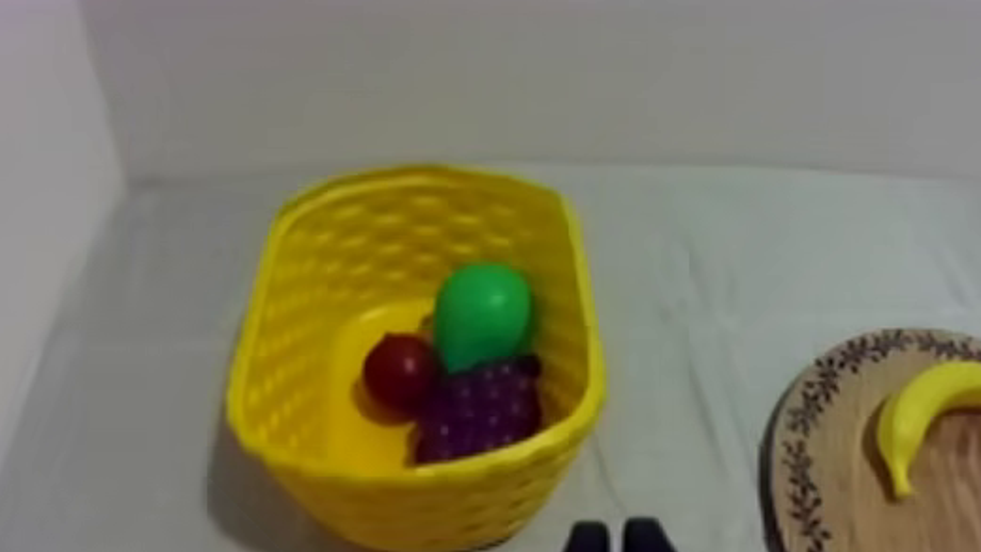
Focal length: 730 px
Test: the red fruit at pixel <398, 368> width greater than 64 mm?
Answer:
No.
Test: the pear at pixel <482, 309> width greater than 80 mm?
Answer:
No.
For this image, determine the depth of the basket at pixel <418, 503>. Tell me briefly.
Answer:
Close to 313 mm.
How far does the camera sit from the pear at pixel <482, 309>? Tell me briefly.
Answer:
424 mm from the camera.
